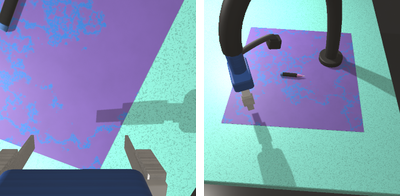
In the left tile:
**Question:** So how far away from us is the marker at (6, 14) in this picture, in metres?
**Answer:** ~0.198 meters

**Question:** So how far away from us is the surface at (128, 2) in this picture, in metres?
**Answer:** ~0.215 meters

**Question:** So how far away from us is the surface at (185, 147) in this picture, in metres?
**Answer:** ~0.265 meters

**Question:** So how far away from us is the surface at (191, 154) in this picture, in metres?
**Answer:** ~0.268 meters

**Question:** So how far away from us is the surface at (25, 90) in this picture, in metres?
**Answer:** ~0.231 meters

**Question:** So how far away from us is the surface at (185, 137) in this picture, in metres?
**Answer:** ~0.261 meters

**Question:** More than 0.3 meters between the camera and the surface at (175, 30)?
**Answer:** no

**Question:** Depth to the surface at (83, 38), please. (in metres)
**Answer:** ~0.221 meters

